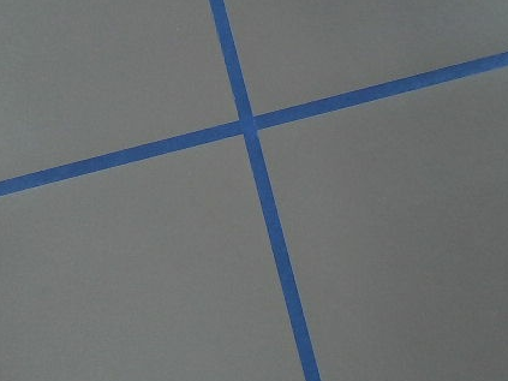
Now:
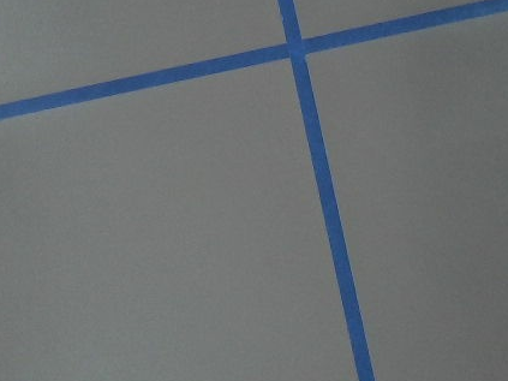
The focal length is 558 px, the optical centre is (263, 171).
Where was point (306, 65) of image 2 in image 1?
[258, 140]
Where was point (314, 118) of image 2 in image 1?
[267, 189]
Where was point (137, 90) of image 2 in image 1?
[100, 170]
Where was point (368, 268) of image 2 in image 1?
[325, 330]
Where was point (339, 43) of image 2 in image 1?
[288, 119]
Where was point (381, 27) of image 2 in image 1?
[326, 102]
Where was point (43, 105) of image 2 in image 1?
[11, 187]
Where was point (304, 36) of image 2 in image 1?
[255, 113]
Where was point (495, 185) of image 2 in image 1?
[439, 245]
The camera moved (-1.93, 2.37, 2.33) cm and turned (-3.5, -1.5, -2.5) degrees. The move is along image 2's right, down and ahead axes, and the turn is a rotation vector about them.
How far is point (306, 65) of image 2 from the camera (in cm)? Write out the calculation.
In image 1: (258, 140)
Lens distortion: small
Corrected for the turn = (258, 140) rotated by (3.5, 1.5, 2.5) degrees = (275, 106)
Shift in y = 106 - 65 = 41 px
Pixels from centre = 106 - 171 = -65 px
Depth = (focal length * move down - pixels from centre * move ahead) / shift = (558 * 2.37 - (-65) * 2.33) / 41 = (1322.46 - (-151.45)) / 41 = 1473.91 / 41 = 35.9 cm
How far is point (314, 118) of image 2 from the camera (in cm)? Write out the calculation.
In image 1: (267, 189)
Lens distortion: small
Corrected for the turn = (267, 189) rotated by (3.5, 1.5, 2.5) degrees = (282, 155)
Shift in y = 155 - 118 = 37 px
Pixels from centre = 155 - 171 = -16 px
Depth = (focal length * move down - pixels from centre * move ahead) / shift = (558 * 2.37 - (-16) * 2.33) / 37 = (1322.46 - (-37.28)) / 37 = 1359.74 / 37 = 36.7 cm
